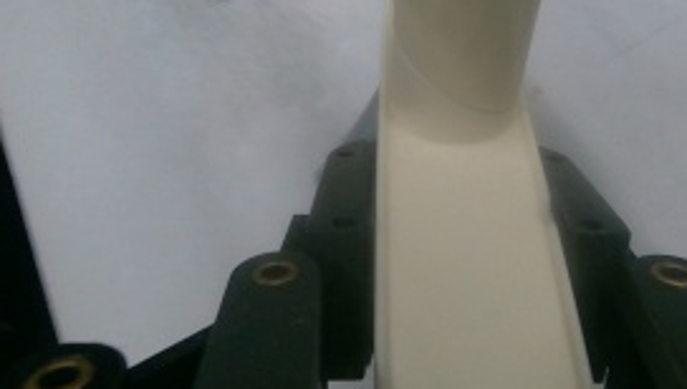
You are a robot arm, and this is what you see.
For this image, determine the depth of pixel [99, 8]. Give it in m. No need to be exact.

~0.26 m

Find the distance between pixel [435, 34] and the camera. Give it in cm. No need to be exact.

~9 cm

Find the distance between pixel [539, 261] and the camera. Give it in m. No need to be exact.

~0.08 m

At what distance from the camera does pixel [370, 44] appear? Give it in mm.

~219 mm

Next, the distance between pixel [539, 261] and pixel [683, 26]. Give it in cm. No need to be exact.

~17 cm

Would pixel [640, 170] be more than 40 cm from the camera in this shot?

No

